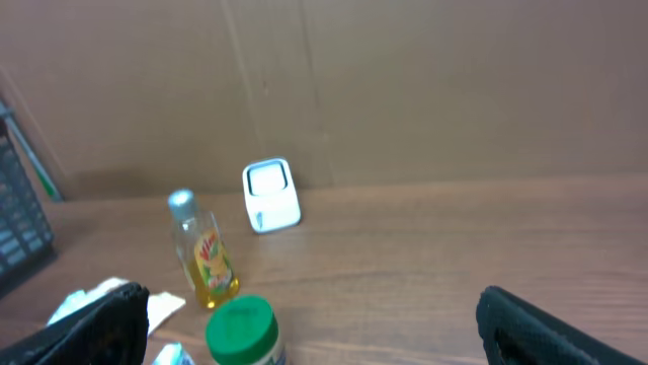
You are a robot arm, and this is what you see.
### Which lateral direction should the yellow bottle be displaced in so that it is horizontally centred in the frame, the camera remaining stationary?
right

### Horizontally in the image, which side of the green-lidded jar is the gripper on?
right

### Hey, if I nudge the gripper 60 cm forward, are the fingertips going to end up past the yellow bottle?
yes

